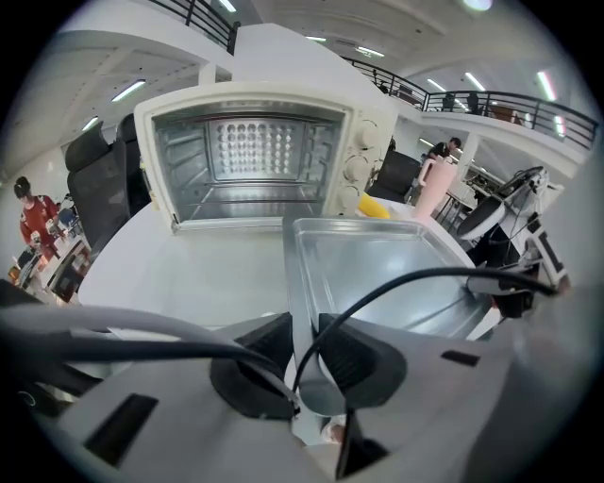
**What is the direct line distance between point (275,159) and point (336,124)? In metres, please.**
0.265m

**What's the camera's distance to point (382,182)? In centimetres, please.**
174.7cm

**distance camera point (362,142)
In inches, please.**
7.9in

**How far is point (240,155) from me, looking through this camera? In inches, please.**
15.2in

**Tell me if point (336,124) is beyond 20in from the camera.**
No

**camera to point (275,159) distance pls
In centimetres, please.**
42.1cm

